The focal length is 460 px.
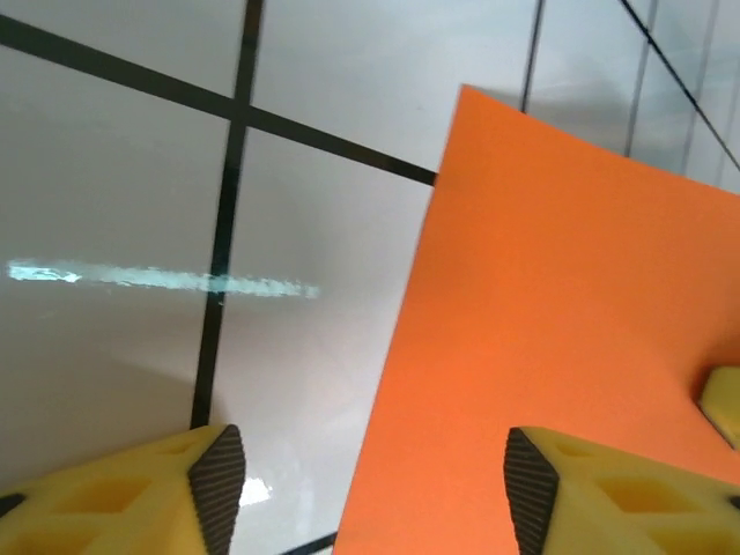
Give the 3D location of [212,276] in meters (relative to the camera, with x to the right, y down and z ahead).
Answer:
(-0.030, -0.001, 0.089)

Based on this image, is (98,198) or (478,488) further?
(478,488)

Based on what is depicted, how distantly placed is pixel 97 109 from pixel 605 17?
0.645ft

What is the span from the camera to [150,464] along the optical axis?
0.238 ft

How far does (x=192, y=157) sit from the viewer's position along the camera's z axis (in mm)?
83

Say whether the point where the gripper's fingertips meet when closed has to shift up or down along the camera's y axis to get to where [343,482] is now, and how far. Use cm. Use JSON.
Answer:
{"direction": "down", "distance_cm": 2.0}

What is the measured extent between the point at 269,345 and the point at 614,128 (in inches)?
7.51

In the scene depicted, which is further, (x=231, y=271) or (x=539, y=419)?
(x=539, y=419)

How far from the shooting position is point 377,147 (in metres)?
0.112

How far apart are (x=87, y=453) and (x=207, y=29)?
0.077 metres

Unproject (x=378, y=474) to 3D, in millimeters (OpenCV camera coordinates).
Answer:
(3, 55, 130)

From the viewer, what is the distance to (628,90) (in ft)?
0.695

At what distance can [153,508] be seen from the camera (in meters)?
0.061

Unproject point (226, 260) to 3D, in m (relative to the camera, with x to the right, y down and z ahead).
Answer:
(-0.028, -0.004, 0.090)

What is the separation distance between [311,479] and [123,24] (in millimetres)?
103

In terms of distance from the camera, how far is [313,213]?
0.336 feet

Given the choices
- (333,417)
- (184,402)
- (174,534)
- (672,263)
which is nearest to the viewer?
(174,534)

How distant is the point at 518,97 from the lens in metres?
0.151

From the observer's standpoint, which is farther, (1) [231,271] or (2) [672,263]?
(2) [672,263]

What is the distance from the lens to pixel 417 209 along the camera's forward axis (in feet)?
0.412

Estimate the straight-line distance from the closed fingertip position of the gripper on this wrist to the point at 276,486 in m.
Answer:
0.030

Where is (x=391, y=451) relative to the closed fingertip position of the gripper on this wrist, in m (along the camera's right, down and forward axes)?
(0.005, 0.015, 0.037)

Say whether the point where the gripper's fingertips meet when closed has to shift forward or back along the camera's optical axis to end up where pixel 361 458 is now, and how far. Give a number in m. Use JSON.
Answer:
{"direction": "forward", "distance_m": 0.031}

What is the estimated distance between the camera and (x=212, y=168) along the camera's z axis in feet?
0.281

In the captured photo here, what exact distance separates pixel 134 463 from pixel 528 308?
0.404 ft

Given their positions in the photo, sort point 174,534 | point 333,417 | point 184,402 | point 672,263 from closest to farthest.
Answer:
1. point 174,534
2. point 184,402
3. point 333,417
4. point 672,263
